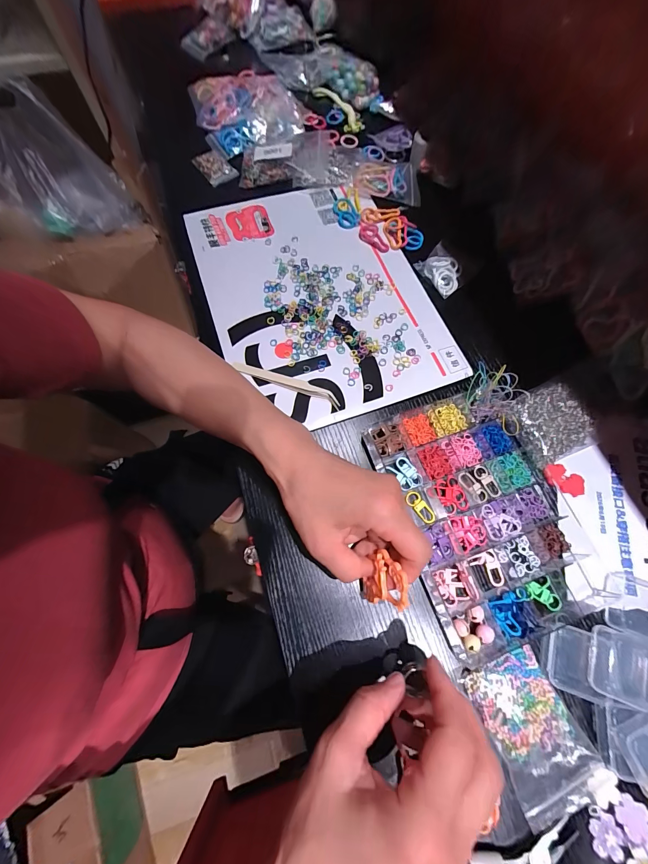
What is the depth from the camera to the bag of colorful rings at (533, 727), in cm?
24.1
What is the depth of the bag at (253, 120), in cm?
49.0
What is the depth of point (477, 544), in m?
0.29
